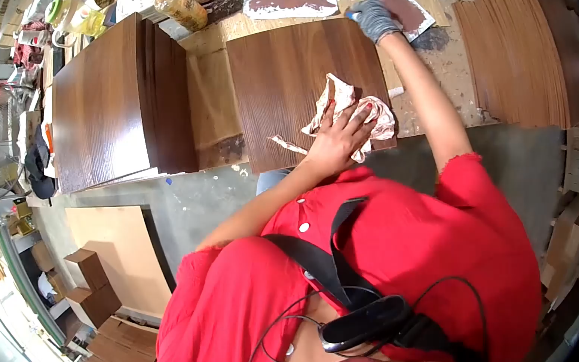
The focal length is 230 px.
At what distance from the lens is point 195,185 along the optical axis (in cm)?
148.5

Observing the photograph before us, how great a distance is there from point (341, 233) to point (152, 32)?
0.481m

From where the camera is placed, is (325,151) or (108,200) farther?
(108,200)

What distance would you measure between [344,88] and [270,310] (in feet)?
1.378

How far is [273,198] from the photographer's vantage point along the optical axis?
405 millimetres

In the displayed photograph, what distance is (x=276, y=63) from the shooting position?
1.506 feet

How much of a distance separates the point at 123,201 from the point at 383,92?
6.675ft

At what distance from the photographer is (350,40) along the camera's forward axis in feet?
1.443

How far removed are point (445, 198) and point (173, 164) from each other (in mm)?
470

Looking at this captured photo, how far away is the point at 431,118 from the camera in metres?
0.317

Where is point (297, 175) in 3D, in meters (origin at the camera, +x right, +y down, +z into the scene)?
(0.015, -0.010, 0.430)

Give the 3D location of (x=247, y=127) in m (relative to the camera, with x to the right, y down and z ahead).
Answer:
(-0.093, -0.118, 0.490)

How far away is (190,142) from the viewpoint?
48.9 centimetres

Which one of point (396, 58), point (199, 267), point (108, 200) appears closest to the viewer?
point (199, 267)

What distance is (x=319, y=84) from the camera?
0.461 m

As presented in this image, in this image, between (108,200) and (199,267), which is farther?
(108,200)

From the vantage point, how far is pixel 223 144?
508 mm

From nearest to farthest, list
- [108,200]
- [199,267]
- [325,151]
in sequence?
1. [199,267]
2. [325,151]
3. [108,200]

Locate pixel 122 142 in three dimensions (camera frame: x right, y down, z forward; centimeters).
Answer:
(-29.0, -6.3, 31.8)

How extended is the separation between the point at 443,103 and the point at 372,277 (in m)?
0.291

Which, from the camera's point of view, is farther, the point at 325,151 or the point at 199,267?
the point at 325,151

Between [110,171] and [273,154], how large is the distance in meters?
0.342

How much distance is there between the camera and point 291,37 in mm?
443
